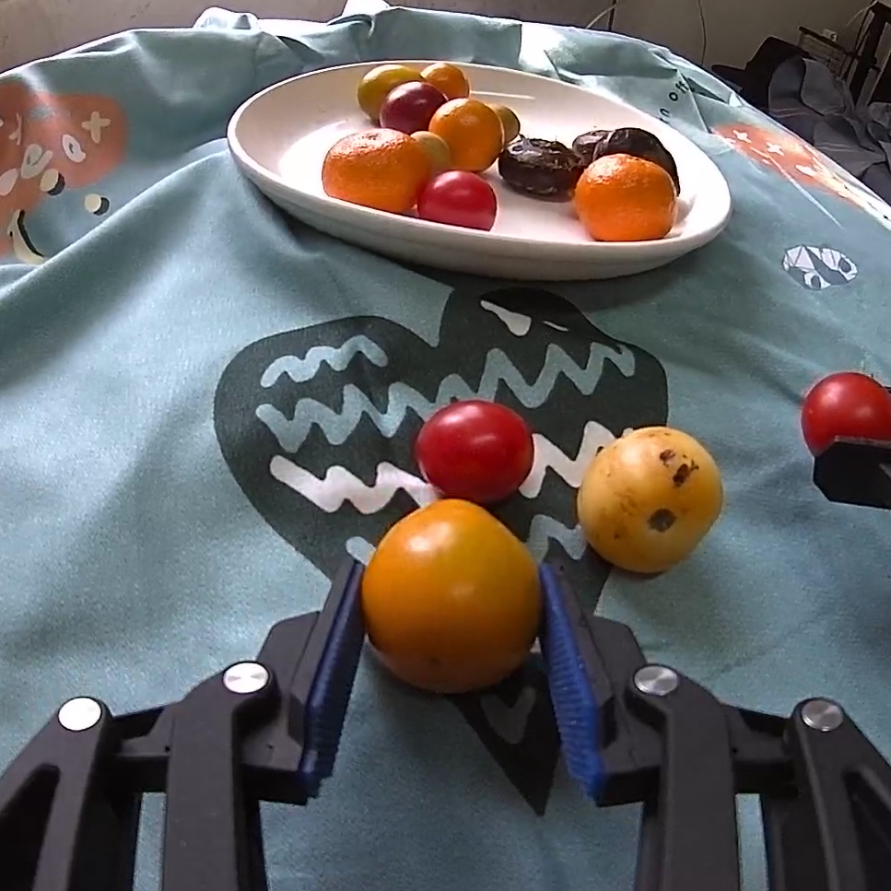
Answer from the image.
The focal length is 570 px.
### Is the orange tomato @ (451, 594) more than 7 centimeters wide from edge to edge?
no

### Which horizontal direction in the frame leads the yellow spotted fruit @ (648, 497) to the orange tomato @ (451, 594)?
left

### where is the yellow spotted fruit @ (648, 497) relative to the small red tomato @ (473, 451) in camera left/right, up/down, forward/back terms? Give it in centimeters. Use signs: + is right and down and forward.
4.2, 1.1, -1.3

